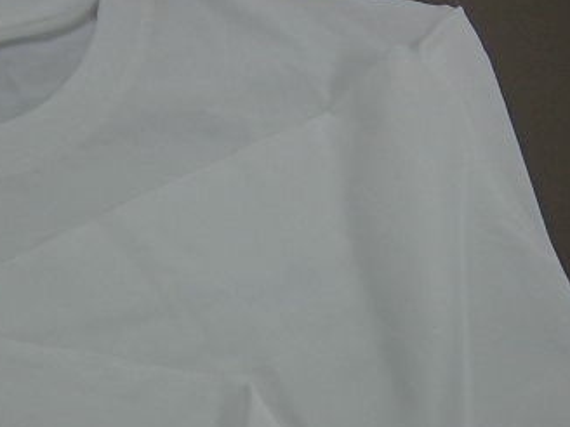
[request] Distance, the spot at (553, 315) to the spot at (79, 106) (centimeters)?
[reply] About 24.3 centimeters
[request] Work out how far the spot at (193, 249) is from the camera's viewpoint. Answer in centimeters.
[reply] About 35.3 centimeters
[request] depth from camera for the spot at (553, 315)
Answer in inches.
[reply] About 15.2 inches
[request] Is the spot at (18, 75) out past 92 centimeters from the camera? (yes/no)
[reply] No
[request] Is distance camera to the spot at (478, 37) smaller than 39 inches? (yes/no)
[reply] Yes
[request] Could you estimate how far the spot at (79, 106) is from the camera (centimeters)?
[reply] About 37.5 centimeters
